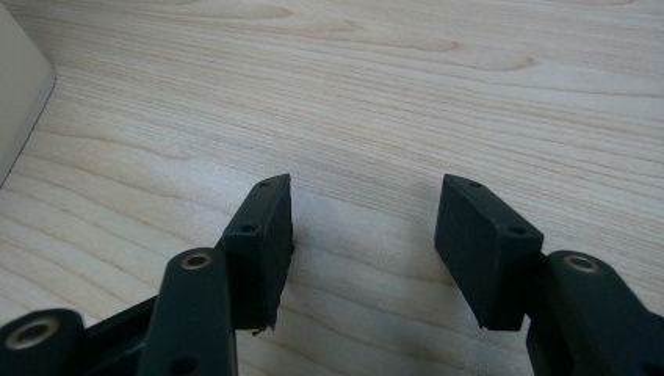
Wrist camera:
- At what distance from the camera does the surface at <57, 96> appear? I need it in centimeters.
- 14.4 centimeters
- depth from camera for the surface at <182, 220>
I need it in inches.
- 4.5 inches
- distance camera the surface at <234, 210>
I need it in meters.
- 0.116 meters
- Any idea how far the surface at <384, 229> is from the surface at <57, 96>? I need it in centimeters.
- 14.8 centimeters
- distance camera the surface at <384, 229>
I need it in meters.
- 0.112 meters
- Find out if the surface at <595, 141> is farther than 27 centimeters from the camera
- nope
